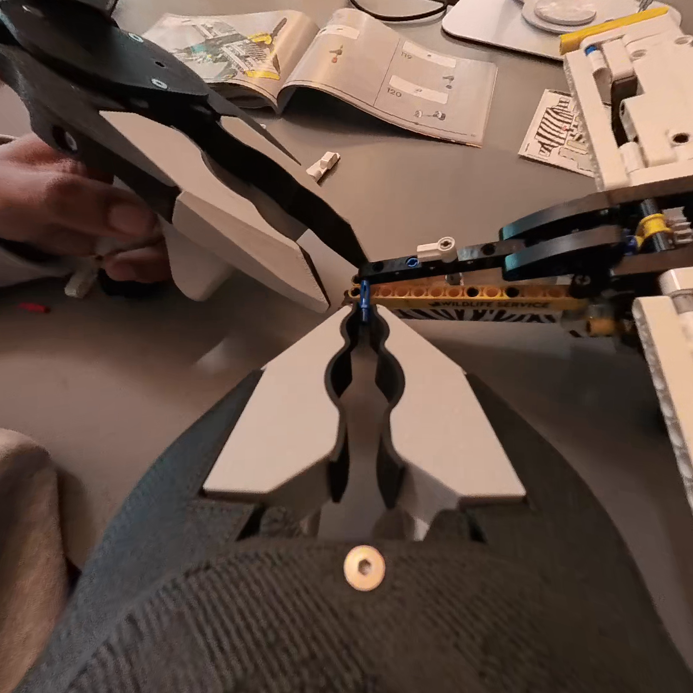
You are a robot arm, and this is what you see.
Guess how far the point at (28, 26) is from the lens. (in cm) 12.1
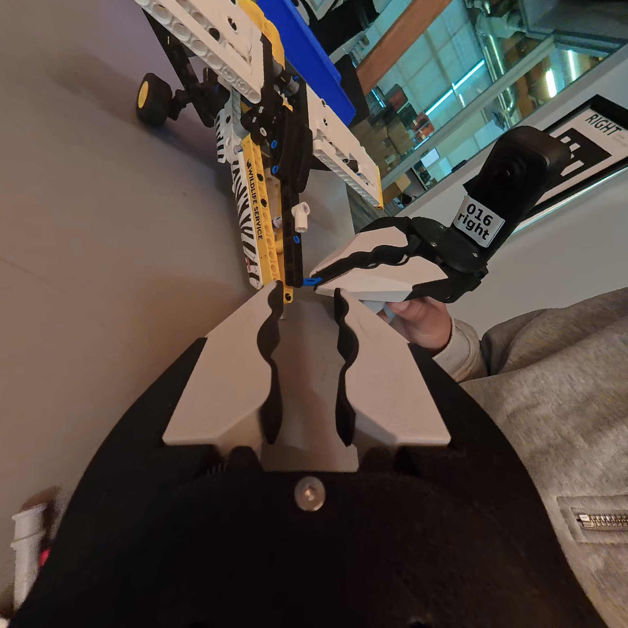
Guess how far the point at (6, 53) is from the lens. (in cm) 14.1
